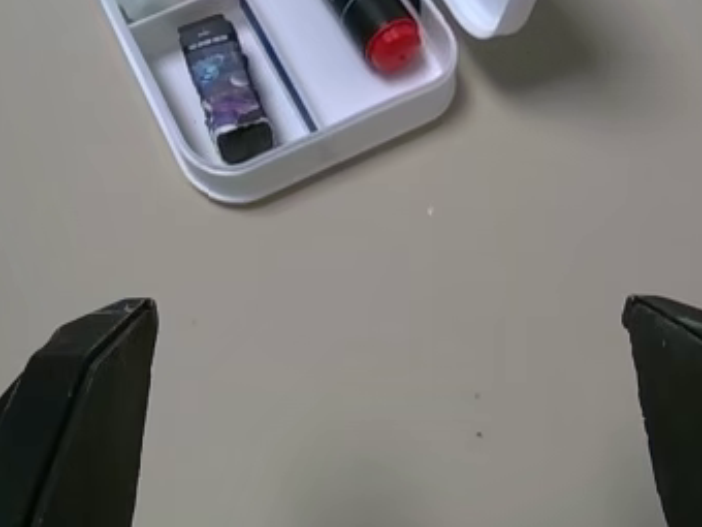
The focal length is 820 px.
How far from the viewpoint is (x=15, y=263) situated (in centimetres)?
22.5

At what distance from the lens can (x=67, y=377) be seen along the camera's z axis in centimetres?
9.3

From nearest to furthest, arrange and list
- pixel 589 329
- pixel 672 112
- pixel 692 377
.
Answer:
pixel 692 377 < pixel 589 329 < pixel 672 112

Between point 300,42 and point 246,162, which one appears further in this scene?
point 300,42

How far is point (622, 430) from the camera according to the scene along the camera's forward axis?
7.98 inches

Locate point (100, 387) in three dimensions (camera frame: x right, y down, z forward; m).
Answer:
(-0.030, 0.015, 0.096)

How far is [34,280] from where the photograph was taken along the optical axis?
0.731 feet

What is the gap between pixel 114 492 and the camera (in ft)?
0.331

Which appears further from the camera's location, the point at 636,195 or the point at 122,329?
the point at 636,195

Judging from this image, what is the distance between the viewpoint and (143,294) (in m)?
0.221

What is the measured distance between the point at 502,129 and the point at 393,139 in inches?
1.26

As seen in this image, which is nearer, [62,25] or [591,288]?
[591,288]

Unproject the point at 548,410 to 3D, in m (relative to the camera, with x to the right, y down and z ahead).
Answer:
(0.049, 0.037, 0.205)

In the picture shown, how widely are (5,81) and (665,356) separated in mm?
216

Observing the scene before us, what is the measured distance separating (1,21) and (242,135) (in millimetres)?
97

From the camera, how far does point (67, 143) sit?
0.240m

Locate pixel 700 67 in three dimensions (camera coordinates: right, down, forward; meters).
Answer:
(0.102, -0.057, 0.242)

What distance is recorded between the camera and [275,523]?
0.641 ft

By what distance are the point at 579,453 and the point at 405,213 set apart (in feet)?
0.257

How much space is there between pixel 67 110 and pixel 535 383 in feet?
0.518

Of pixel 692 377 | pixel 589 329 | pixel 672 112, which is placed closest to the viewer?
pixel 692 377

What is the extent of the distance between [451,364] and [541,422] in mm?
27

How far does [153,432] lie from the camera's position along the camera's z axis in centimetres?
20.5
